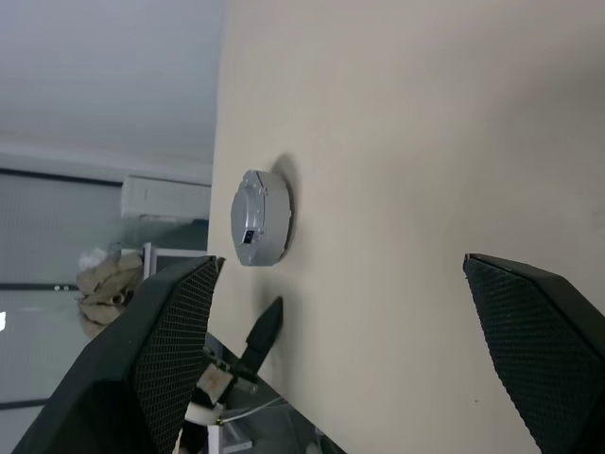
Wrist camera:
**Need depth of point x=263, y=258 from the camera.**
36.4 cm

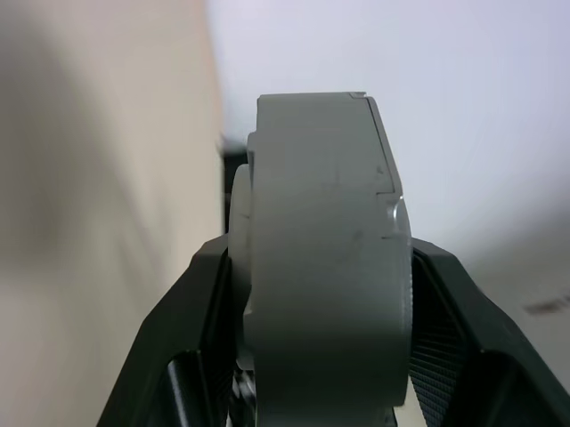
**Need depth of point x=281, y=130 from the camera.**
8.5 cm

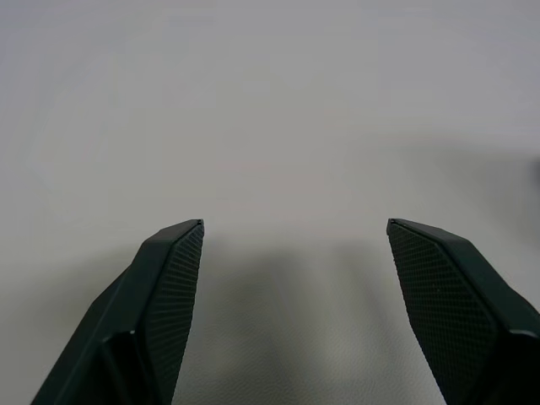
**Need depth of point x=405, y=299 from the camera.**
9.0 cm

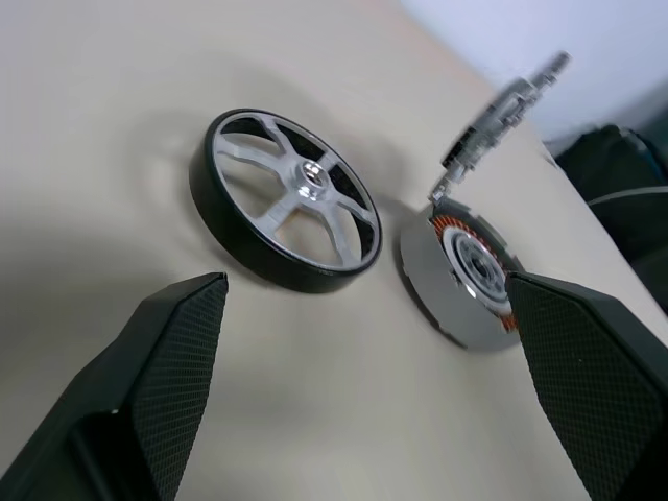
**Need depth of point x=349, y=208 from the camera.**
18.4 cm

